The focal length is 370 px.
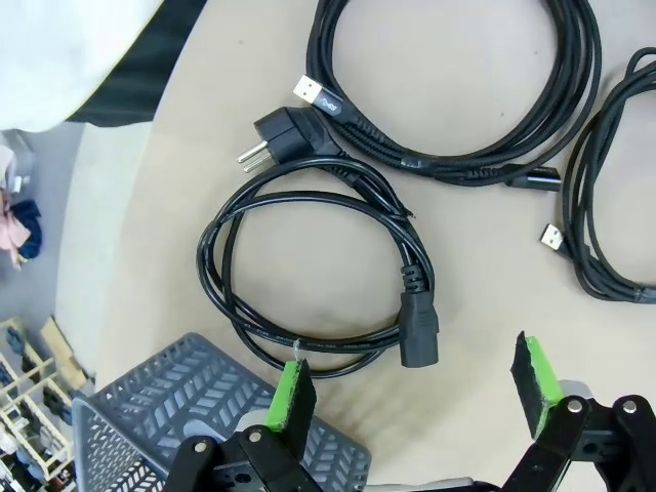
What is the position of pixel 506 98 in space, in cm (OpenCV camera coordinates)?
(10.3, -8.9, 18.7)

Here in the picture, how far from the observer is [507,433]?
0.810ft

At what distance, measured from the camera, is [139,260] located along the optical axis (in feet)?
0.993

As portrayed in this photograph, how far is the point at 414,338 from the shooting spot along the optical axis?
0.674 ft

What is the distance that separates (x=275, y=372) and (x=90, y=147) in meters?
1.731

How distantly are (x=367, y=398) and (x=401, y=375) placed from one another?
1.39 inches

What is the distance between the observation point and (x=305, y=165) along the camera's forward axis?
0.202m

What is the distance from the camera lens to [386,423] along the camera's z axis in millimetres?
275

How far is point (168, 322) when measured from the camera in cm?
31.3

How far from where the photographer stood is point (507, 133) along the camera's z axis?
189mm

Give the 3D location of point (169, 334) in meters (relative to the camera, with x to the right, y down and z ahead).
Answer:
(-0.148, 0.077, 0.316)

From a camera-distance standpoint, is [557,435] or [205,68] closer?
[557,435]

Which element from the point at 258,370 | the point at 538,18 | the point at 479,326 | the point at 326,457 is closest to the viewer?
the point at 538,18

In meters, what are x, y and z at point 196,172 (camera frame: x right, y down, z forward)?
(-0.099, -0.058, 0.259)

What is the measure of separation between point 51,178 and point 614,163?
90.68 inches

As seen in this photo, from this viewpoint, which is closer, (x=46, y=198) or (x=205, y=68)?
(x=205, y=68)

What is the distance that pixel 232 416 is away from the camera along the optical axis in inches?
9.71

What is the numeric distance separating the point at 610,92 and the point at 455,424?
0.254m

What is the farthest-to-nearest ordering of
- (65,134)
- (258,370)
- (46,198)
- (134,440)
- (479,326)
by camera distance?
(46,198) → (65,134) → (258,370) → (479,326) → (134,440)

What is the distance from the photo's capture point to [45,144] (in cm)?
160.3

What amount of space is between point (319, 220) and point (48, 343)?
2.871 m

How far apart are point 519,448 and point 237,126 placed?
330mm

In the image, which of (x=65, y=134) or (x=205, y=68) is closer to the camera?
(x=205, y=68)
